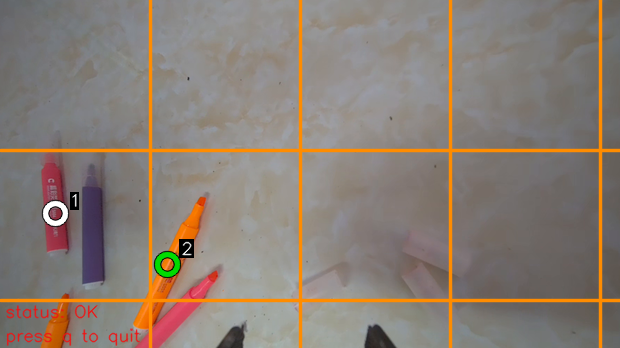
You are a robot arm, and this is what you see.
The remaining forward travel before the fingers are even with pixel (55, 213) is 17.0 centimetres.
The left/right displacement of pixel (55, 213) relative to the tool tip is 27.4 centimetres left.
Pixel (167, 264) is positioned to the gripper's left.
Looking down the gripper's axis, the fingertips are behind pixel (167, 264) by 9.7 centimetres.
